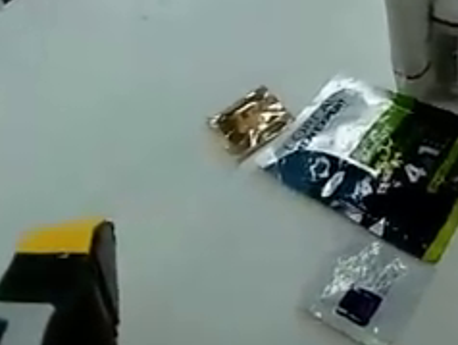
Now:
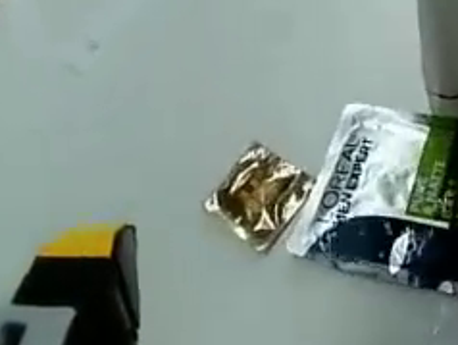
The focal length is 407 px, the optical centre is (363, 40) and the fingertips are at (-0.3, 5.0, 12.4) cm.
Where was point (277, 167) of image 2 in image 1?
[270, 106]
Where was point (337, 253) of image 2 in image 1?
[289, 173]
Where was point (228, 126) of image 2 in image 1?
[245, 72]
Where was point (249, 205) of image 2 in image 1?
[240, 126]
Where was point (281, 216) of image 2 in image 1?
[260, 139]
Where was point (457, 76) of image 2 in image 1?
[415, 61]
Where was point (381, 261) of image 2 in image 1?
[319, 186]
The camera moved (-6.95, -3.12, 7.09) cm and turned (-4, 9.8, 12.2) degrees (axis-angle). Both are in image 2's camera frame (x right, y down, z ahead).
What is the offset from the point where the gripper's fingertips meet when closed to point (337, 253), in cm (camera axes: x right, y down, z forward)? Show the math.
In image 1: (289, 173)
Lens distortion: noticeable, but triangulation still works here
Without the rotation = (289, 173) rotated by (4, -9.8, -12.2) degrees = (245, 167)
Parallax in x = 245 − 337 = -92 px
Pixels from centre = 245 − 363 = -118 px
Depth = (focal length × move right − pixels from centre × move ahead) / parallax = (407 × (-6.95) − (-118) × 7.09) / (-92) = (-2828.65 − (-836.62)) / (-92) = -1992.03 / (-92) = 21.7 cm
Right of the camera ≈ -1.5 cm
Down from the camera ≈ 12.6 cm
From the fingertips = (right, down, depth) − fingertips = (-1.5, 12.6, 21.7) − (-0.3, 5.0, 12.4) = (-1.2, 7.6, 9.3) cm
Between the fingers? no
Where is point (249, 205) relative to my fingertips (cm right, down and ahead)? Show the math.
In image 1: (240, 126)
Lens distortion: too large to triangulate
Estimated depth ≈ 25.0 cm
Right of the camera ≈ -7.7 cm
Down from the camera ≈ 11.0 cm
From the fingertips = (right, down, depth) − fingertips = (-7.7, 11.0, 25.0) − (-0.3, 5.0, 12.4) = (-7.4, 6.0, 12.6) cm
Between the fingers? no
